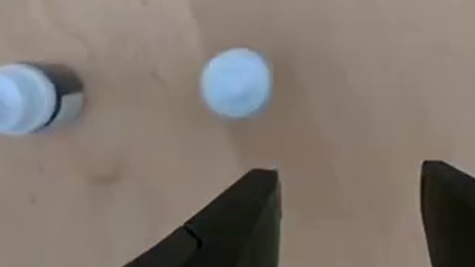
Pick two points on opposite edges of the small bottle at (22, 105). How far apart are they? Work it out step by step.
Real size ≈ 1.7 cm
Edges: (17, 65), (26, 133)
Size in the image = √((26 − 17)² + (133 − 65)²) = 69 px
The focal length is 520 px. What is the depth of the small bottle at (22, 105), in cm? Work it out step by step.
Depth = focal length × real size / size in the image = 520 × 1.7 / 69 = 12.8 cm
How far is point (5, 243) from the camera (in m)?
0.15
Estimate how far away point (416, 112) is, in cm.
16.3
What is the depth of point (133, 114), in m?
0.16
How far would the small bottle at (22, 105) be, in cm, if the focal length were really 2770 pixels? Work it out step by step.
Depth = focal length × real size / size in the image = 2770 × 1.7 / 69 = 68.2 cm
